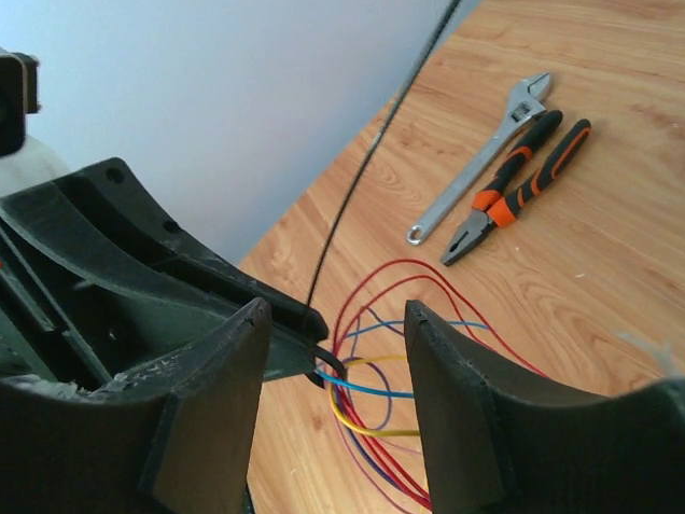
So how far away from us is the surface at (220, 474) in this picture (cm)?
About 8.7 cm
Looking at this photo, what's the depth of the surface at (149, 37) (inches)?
About 21.1 in
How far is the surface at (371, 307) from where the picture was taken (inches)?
About 19.4 in
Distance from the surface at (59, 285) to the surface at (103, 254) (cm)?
About 2.0 cm
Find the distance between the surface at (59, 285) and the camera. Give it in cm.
About 15.1 cm
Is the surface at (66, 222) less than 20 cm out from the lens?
Yes
